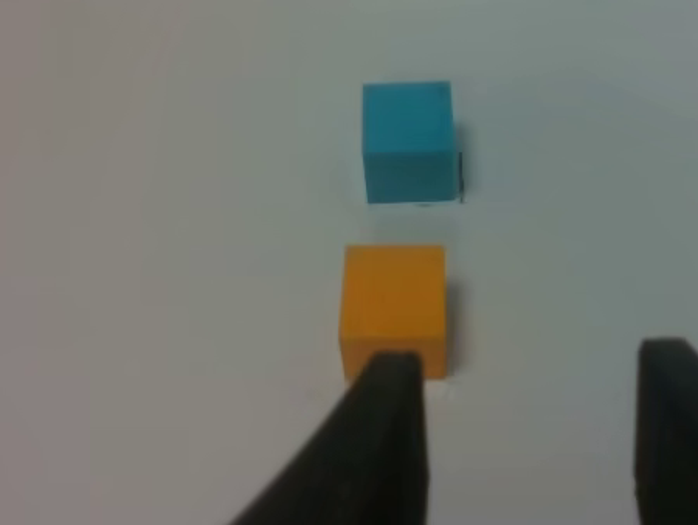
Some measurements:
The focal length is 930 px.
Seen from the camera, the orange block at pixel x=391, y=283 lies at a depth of 14.2 in.
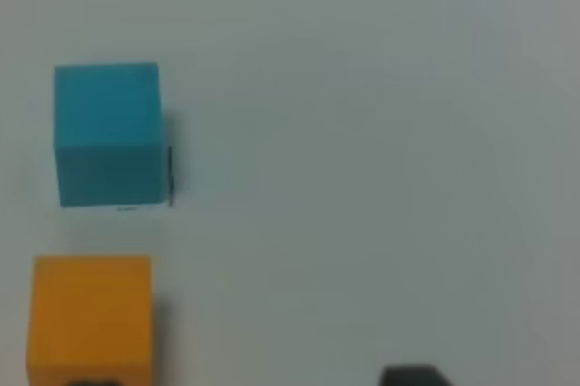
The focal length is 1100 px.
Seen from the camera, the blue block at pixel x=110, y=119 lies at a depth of 16.0 in.
